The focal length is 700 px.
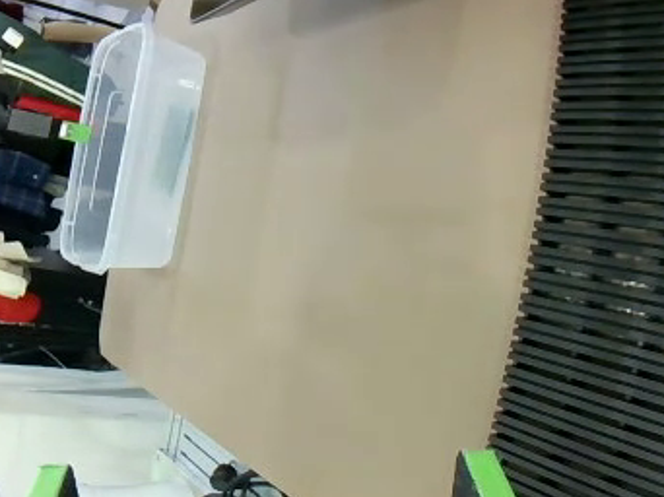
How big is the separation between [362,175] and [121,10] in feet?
11.159

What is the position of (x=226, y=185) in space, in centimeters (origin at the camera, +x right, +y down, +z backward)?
(-12.4, -7.5, -81.8)

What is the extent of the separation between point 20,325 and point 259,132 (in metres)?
1.724

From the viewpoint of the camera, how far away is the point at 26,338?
2.231 m

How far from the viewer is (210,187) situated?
846 mm

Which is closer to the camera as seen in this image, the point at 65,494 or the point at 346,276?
the point at 65,494

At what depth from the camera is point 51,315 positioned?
2.212 metres

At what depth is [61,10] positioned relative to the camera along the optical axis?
127.06 inches

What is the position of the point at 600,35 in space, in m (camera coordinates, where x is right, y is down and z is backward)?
(0.176, -0.137, -0.418)

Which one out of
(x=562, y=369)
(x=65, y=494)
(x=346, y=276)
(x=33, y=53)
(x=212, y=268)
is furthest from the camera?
(x=33, y=53)

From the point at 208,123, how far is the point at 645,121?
0.604m

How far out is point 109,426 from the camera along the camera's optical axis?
2097 mm

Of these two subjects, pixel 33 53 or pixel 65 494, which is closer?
pixel 65 494

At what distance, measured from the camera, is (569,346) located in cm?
41.0

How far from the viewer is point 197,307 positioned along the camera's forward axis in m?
0.834

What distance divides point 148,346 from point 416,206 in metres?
0.514

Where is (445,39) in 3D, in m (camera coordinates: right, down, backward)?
(0.096, -0.172, -0.561)

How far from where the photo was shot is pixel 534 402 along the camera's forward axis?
423 mm

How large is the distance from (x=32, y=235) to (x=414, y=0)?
5.658 feet

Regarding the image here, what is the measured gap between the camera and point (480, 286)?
500 millimetres

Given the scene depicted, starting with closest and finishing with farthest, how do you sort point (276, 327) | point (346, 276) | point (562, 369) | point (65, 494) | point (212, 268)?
point (65, 494), point (562, 369), point (346, 276), point (276, 327), point (212, 268)

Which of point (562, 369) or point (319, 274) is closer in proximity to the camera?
point (562, 369)

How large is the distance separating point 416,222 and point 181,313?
1.339 feet
